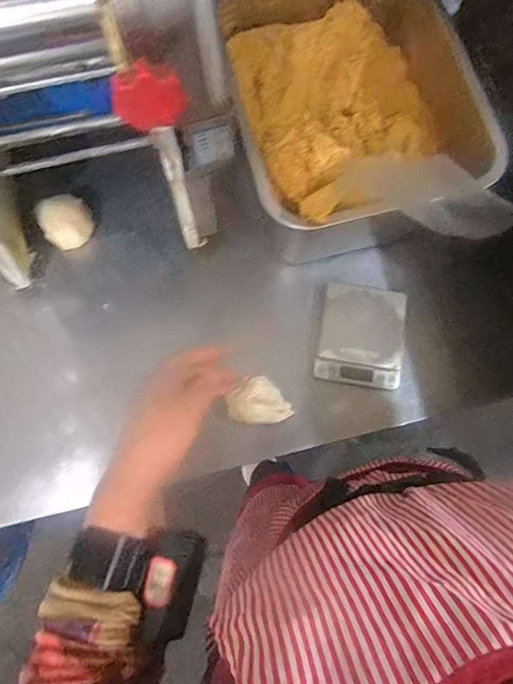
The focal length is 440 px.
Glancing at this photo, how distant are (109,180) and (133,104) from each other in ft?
1.132

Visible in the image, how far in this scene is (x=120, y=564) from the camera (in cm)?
31.2

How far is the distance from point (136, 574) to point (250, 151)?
39.1 centimetres

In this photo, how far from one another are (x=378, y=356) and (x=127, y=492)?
0.340 metres

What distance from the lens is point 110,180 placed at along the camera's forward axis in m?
0.589

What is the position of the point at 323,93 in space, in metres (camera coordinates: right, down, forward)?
(0.087, -0.323, 0.574)

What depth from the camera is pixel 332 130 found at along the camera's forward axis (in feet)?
1.670

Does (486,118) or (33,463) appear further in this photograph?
(33,463)

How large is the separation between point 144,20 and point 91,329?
0.377 metres

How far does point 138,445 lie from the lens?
34.7cm

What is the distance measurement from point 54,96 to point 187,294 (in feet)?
0.869

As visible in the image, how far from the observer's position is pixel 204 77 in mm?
315

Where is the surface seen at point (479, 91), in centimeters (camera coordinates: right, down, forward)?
(23.8, -26.8, 47.2)

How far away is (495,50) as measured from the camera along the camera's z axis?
1.642 ft

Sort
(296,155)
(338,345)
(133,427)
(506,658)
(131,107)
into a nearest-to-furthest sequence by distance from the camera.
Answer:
(506,658) → (131,107) → (133,427) → (296,155) → (338,345)

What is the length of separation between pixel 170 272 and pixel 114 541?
36.2cm

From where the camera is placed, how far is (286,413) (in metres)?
0.528

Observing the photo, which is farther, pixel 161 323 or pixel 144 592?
pixel 161 323

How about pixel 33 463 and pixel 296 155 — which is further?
pixel 33 463

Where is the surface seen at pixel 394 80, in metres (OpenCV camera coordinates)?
(0.174, -0.328, 0.554)

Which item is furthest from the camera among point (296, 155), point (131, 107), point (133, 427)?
point (296, 155)

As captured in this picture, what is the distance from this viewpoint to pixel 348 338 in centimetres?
54.8

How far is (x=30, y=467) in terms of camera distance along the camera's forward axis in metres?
0.550
